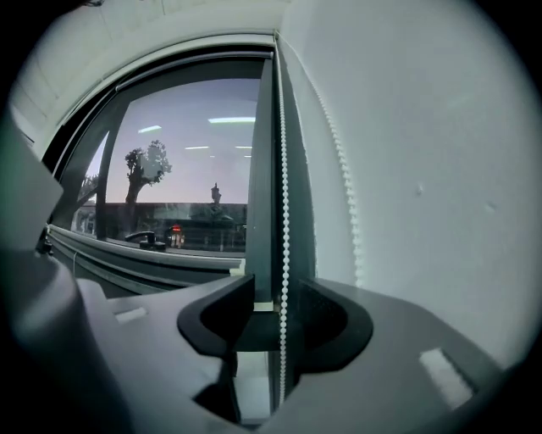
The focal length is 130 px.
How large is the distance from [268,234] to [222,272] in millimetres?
74

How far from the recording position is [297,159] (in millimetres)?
164

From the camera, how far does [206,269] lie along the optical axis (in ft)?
0.457

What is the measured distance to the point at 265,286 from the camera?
140 mm

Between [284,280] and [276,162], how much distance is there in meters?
0.161

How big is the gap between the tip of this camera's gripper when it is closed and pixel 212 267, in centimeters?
7.6

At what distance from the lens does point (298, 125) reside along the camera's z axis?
17.0 cm

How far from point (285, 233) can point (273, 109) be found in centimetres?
23.5

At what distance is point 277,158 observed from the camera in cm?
17.9

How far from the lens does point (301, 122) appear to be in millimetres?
169

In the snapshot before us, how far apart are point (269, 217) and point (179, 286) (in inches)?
5.75

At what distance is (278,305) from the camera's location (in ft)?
0.473

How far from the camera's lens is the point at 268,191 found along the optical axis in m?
0.163

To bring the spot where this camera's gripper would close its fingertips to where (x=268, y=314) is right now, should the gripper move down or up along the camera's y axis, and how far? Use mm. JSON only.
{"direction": "down", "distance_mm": 79}

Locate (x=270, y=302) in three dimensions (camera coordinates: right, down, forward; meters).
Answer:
(-0.004, 0.107, 0.138)

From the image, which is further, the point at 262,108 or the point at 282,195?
the point at 262,108

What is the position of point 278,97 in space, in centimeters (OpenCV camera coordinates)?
(0.9, -24.1, 21.0)

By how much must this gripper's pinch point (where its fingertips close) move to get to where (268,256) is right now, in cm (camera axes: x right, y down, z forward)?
(0.0, -0.4, 3.9)

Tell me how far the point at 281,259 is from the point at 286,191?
0.086 m

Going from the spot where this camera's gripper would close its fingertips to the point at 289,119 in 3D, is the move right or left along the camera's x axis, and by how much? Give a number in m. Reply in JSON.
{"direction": "right", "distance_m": 0.032}

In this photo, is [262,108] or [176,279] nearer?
[176,279]

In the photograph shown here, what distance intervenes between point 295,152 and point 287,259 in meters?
0.144

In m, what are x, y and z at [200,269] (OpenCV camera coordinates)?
(-0.091, 0.067, 0.138)

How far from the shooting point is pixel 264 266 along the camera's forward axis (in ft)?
0.466

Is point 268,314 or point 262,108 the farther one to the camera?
point 262,108
